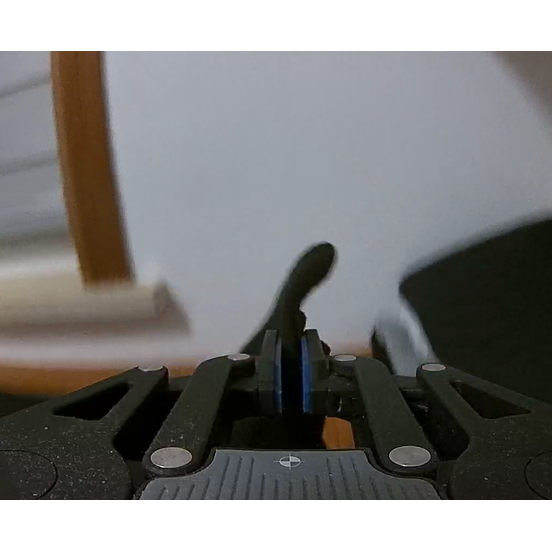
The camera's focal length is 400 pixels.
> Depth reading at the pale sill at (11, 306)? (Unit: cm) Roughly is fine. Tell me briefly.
Around 46 centimeters.
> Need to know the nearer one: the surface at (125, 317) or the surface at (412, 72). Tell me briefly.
Looks like the surface at (412, 72).
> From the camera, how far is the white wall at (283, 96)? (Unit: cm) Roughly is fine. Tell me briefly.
Looks like 42 centimeters.
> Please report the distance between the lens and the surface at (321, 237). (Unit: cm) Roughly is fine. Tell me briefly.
46 centimeters, roughly.
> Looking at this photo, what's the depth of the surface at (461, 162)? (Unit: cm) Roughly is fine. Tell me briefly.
It's about 43 centimeters away.
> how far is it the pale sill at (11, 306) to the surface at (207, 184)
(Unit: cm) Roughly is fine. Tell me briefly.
That's roughly 31 centimeters.
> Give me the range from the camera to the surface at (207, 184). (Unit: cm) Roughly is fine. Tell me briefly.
I'd estimate 45 centimeters.
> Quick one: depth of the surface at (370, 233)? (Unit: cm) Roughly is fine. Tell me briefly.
Around 46 centimeters.
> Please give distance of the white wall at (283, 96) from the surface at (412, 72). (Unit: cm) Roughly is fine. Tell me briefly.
roughly 15 centimeters
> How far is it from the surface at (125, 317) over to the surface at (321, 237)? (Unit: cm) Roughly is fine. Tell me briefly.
Roughly 27 centimeters.
